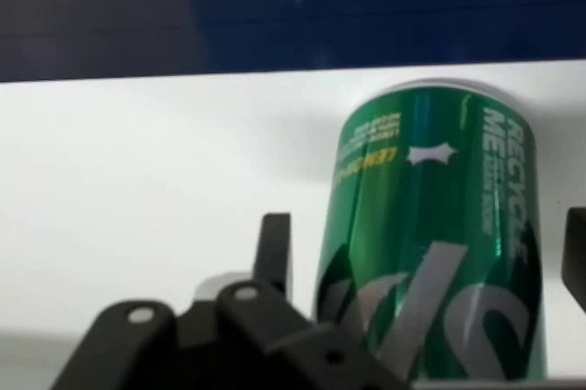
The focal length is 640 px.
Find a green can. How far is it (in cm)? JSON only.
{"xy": [431, 263], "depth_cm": 14.1}
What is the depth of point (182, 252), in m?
0.295
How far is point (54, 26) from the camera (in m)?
0.221
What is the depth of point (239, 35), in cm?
19.6
